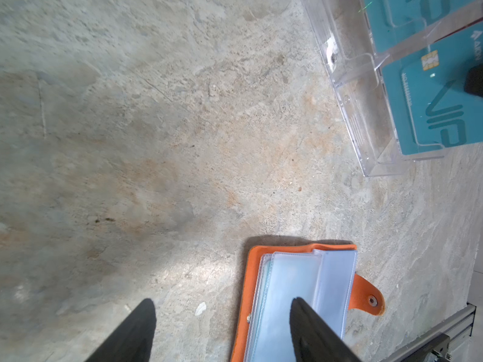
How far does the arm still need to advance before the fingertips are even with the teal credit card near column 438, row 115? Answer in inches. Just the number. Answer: 4.6
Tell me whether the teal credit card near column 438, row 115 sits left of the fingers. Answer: No.
